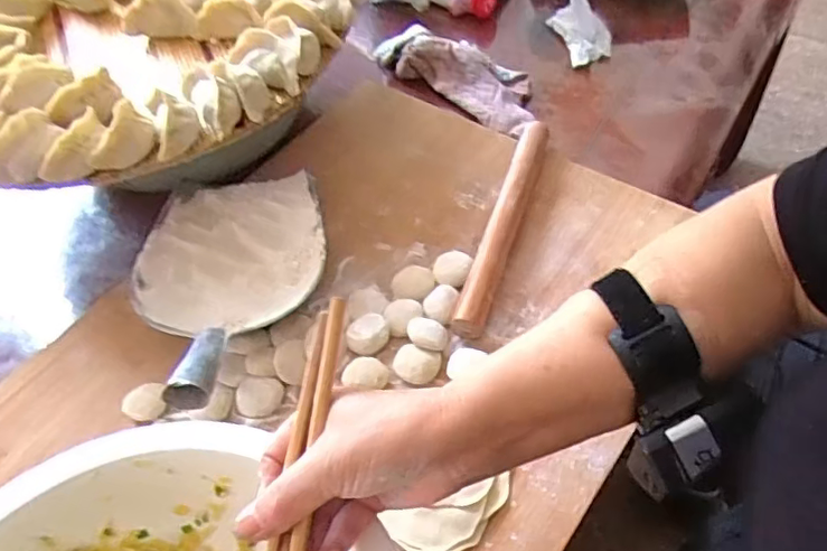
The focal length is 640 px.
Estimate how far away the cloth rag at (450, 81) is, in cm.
74.5
